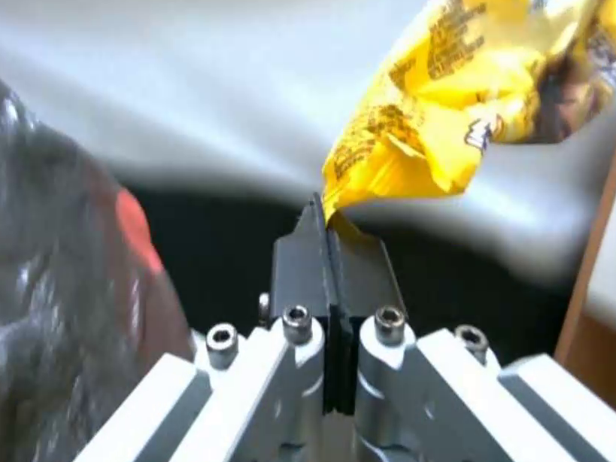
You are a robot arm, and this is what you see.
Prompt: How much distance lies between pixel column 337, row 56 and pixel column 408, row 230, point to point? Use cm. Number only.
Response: 16.5

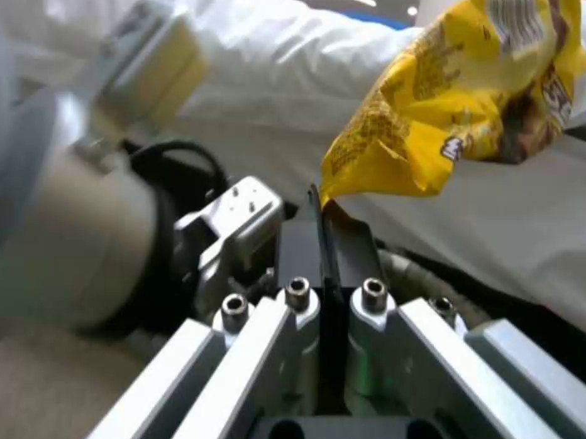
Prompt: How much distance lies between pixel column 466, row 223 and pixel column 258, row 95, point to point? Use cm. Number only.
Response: 34.7

